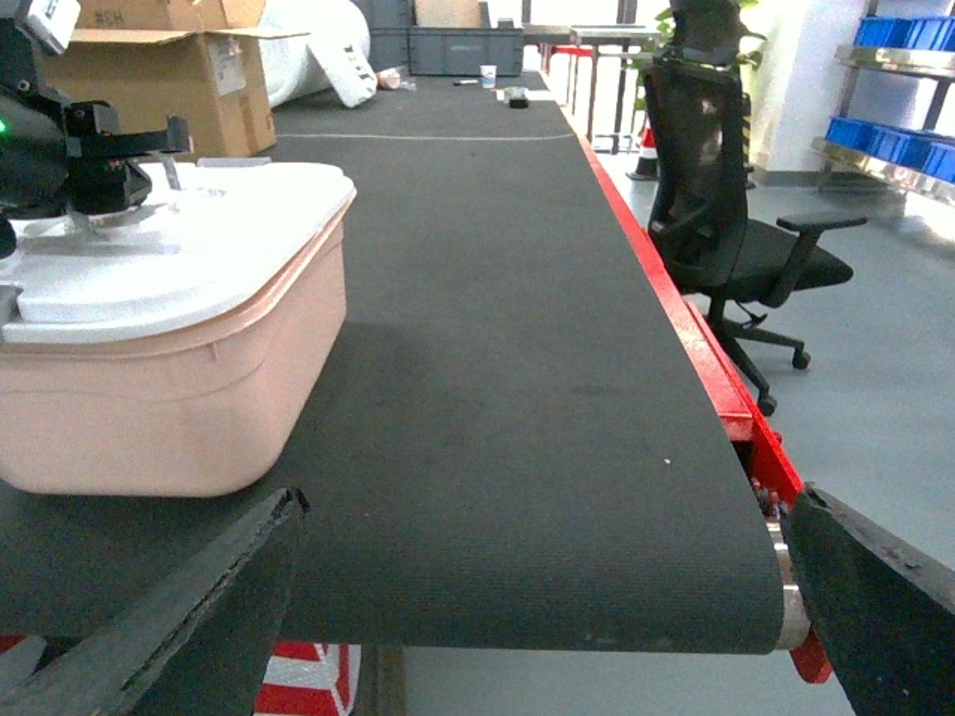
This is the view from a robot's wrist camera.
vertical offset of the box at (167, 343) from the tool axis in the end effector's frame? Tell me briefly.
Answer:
It's 71 mm down in the gripper's frame.
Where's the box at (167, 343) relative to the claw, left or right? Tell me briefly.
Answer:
Left, judging by the image.
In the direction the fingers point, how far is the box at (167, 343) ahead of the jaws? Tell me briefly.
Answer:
About 190 mm along the axis.
